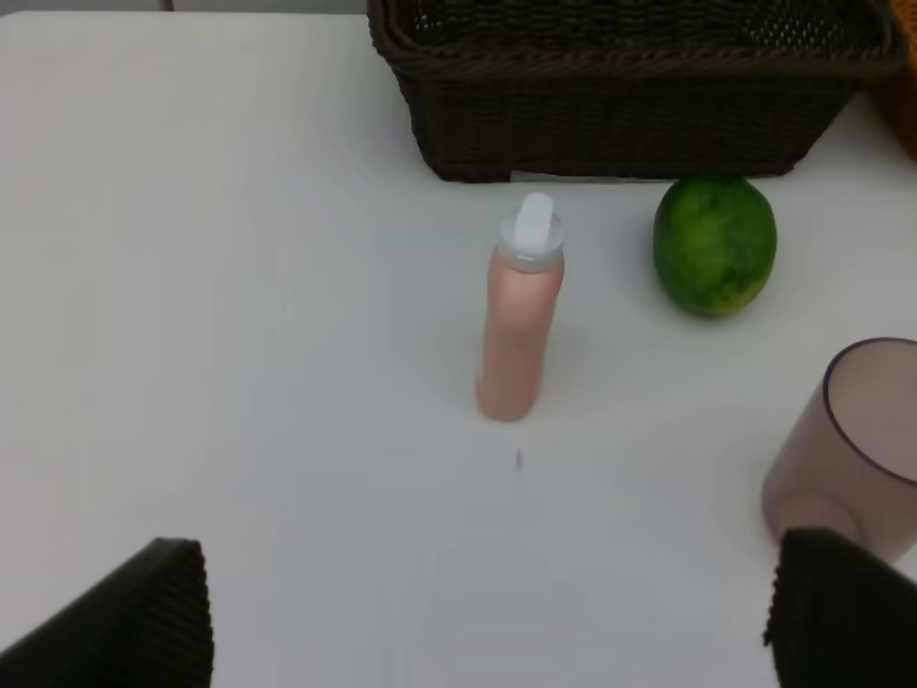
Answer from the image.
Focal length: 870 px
From the wrist camera, does the green fruit show up left or right of the gripper?
Answer:
right
alignment move for the dark basket @ 651,89 (m)? No need to be exact.
Answer:
0.10m to the right; 0.02m up
What distance along the pointing axis separates the jaws from the translucent mauve cup (m)? No need to be exact.
Answer:
0.18m
Project the fingertip-to-pink bottle vector onto the approach axis: how long is it (m)? No need to be exact.
Answer:
0.24m
What is the depth gap between the gripper fingertips and the green fruit, along the approach direction only (m)? No need to be exact.
Answer:
0.33m
how far ahead of the gripper tips is the dark basket @ 651,89 along its axis
Answer in m. No need to be exact.
Answer:
0.39m
